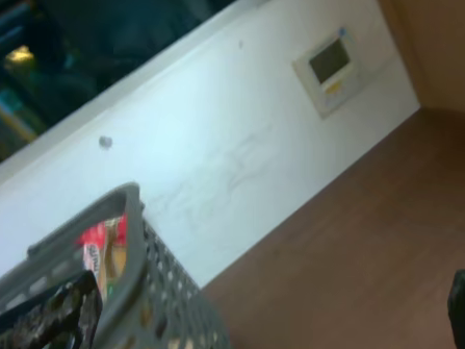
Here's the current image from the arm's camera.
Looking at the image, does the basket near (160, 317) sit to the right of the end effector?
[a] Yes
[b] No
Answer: b
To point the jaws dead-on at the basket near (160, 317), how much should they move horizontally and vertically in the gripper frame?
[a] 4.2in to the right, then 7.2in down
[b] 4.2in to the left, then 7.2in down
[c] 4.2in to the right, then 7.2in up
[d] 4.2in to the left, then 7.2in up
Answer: b
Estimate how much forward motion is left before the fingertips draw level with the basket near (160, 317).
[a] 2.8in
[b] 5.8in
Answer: b
